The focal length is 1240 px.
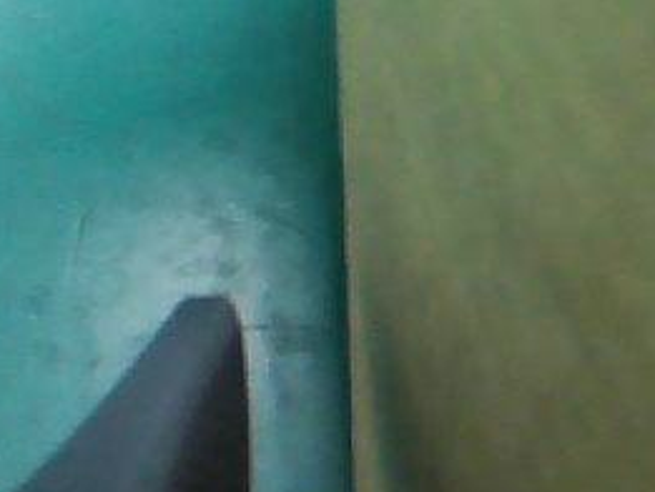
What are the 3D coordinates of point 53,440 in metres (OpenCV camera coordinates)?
(-0.037, 0.026, 0.176)

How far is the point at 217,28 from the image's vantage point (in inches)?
6.20

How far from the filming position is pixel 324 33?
16.0cm

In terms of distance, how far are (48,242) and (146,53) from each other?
2.8cm

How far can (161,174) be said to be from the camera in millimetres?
164

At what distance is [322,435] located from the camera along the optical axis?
183 millimetres

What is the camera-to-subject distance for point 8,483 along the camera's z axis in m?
0.178

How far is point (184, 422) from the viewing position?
95mm

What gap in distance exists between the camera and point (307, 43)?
0.526 ft

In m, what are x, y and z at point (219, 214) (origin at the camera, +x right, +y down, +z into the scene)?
(-0.014, -0.004, 0.167)

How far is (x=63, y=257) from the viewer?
0.166 m

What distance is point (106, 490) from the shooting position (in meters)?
0.086

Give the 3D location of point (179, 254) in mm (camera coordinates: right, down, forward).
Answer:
(-20, 1, 168)
